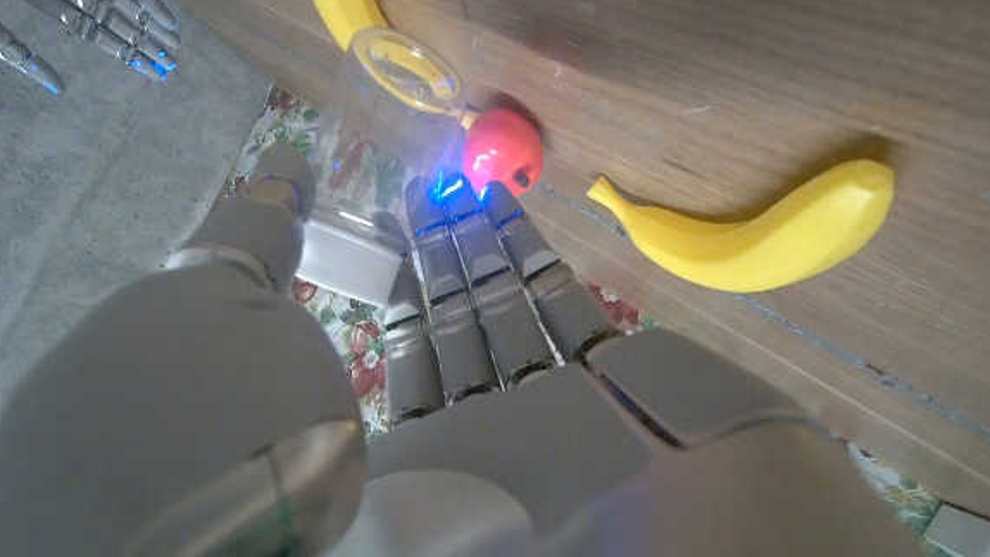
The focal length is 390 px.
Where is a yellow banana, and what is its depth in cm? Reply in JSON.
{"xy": [749, 256], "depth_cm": 17.9}
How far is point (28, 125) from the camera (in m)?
0.64
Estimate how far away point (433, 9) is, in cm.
22.4
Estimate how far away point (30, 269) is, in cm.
72.7
